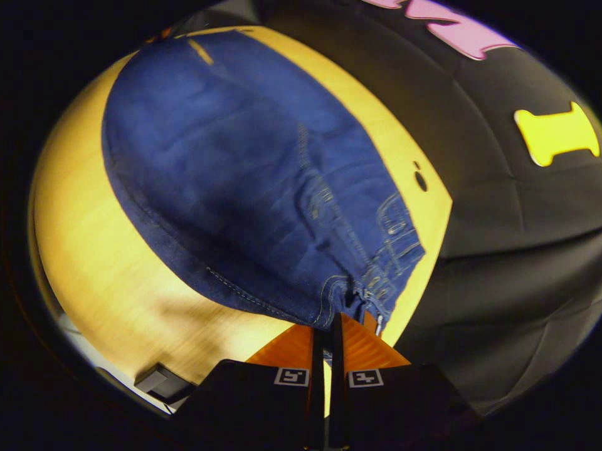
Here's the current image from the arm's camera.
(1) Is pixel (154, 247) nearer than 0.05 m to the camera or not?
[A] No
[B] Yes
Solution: A
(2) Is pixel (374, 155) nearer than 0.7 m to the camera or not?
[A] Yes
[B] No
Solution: A
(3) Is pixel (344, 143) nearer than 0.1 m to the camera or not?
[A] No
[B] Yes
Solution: A
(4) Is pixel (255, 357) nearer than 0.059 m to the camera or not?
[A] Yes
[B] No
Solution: B
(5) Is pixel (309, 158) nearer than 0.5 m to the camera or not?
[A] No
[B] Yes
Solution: B
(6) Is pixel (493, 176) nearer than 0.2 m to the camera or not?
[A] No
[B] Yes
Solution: A
